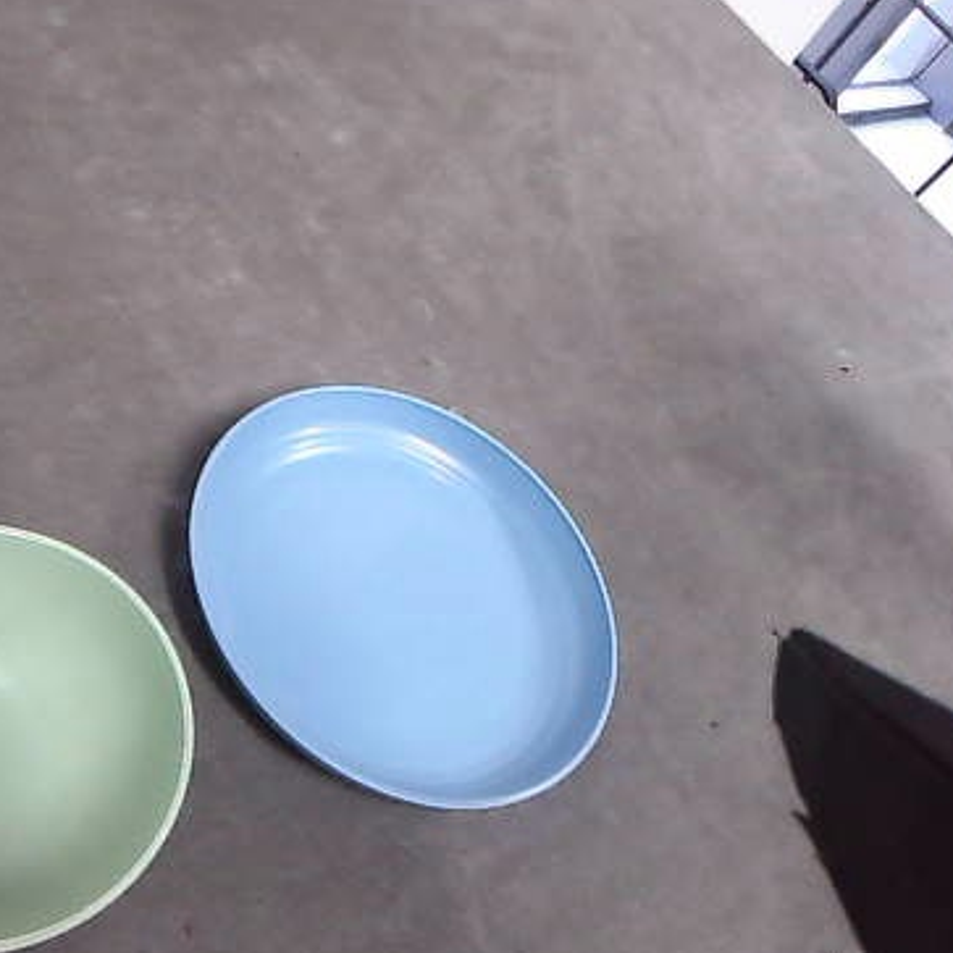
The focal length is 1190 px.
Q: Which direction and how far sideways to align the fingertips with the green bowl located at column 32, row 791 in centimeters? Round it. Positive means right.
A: -11
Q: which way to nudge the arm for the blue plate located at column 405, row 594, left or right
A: right
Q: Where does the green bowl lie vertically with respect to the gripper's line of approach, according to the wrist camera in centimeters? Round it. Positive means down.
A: 20
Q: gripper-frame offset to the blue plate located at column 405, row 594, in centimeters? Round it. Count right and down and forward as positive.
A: 3, 20, 36
